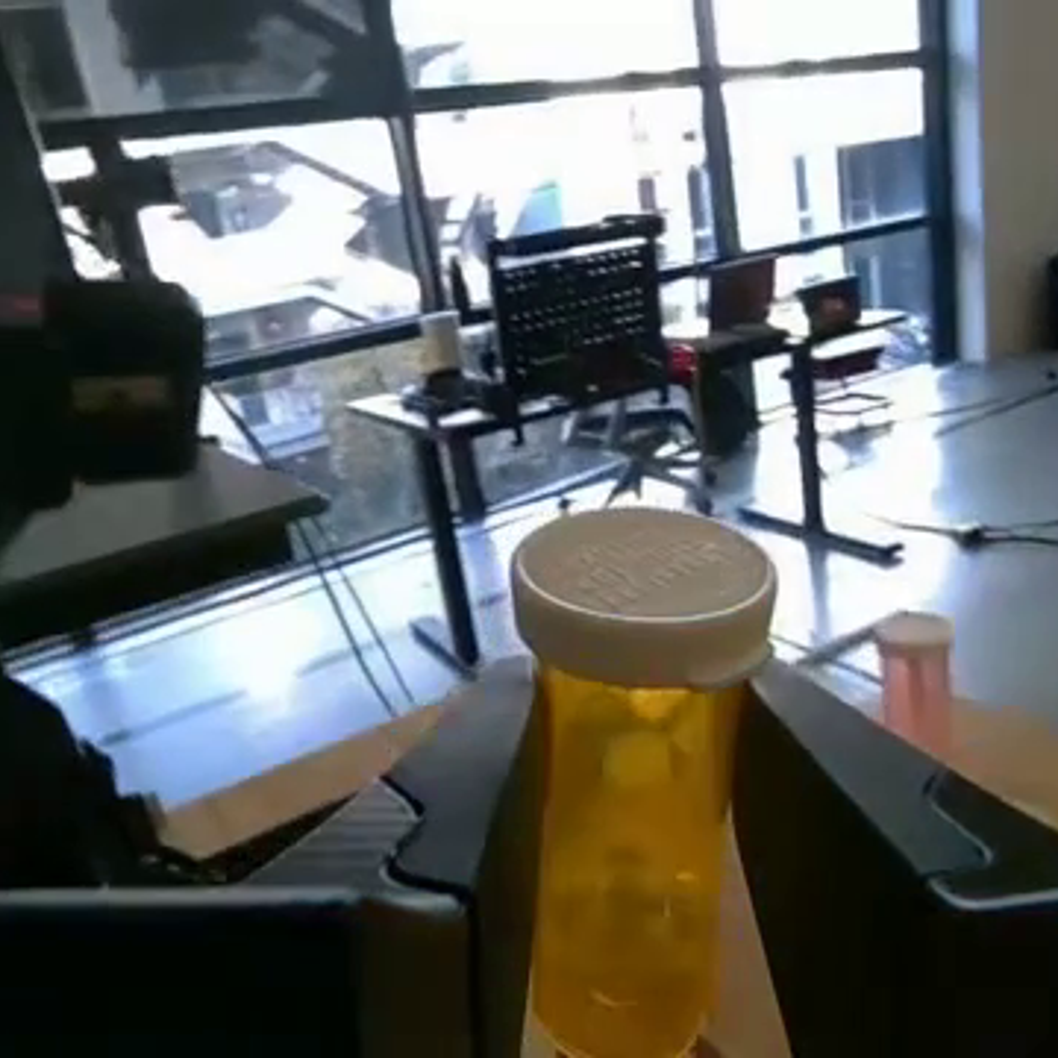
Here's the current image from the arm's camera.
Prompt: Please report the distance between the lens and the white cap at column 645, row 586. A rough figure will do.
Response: 9 cm

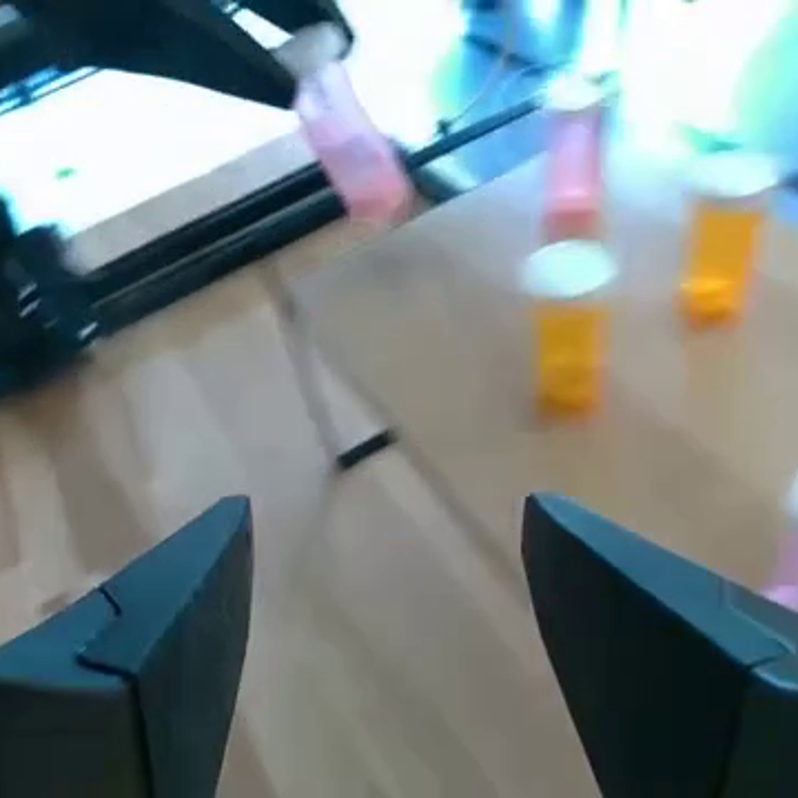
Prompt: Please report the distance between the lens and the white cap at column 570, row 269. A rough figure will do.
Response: 23 cm

